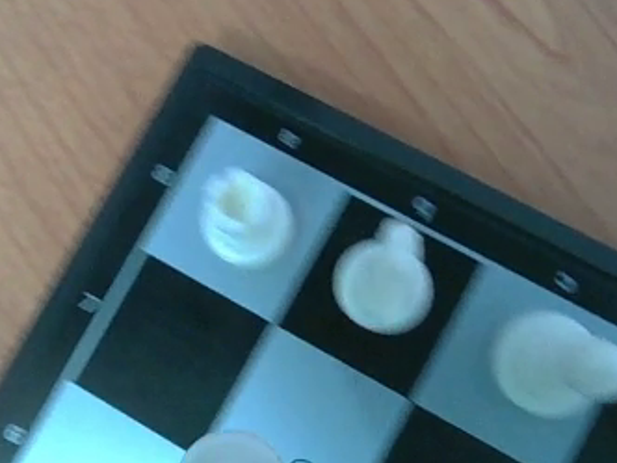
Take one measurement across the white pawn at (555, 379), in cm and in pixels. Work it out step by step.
Physical size ≈ 1.9 cm
Edge pixels: (536, 414), (585, 328)
Size in the image = √((585 − 536)² + (414 − 328)²) = 99 px
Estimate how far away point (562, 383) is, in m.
0.127
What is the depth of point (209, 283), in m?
0.153
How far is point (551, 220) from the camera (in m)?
0.148
